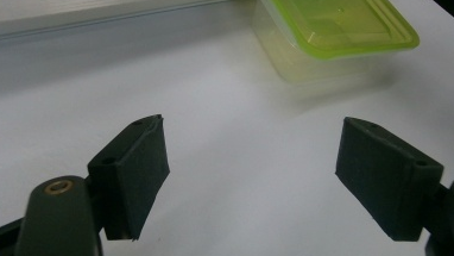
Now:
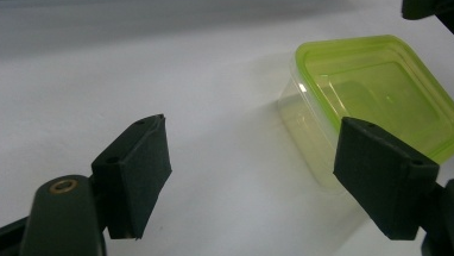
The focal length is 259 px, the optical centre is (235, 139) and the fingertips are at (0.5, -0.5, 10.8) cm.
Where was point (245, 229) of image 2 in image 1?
[243, 234]
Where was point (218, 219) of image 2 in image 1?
[216, 226]
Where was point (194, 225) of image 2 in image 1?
[192, 233]
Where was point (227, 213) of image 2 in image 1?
[225, 219]
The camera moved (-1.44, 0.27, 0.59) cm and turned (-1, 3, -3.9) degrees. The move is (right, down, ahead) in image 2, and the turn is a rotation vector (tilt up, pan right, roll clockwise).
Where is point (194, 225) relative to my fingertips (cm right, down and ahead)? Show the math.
Match in image 1: (192, 233)
Lens distortion: small
Without the rotation = (192, 233) rotated by (1, -3, 3.9) degrees = (172, 225)
Disparity in x = 172 - 194 = -22 px
Pixels from centre = 172 - 235 = -63 px
Depth = (focal length * move right - pixels from centre * move ahead) / disparity = (259 * (-1.44) - (-63) * 0.59) / (-22) = (-372.96 - (-37.17)) / (-22) = -335.79 / (-22) = 15.3 cm
Right of the camera = (x - centre x) * depth / focal length = (194 - 235) * 15.3 / 259 = -2.4 cm
Down from the camera = (y - centre y) * depth / focal length = (225 - 139) * 15.3 / 259 = 5.1 cm
From the fingertips = (right, down, depth) - fingertips = (-2.4, 5.1, 15.3) - (0.5, -0.5, 10.8) = (-2.9, 5.6, 4.5) cm
Would closing now pinch that exact spot? no
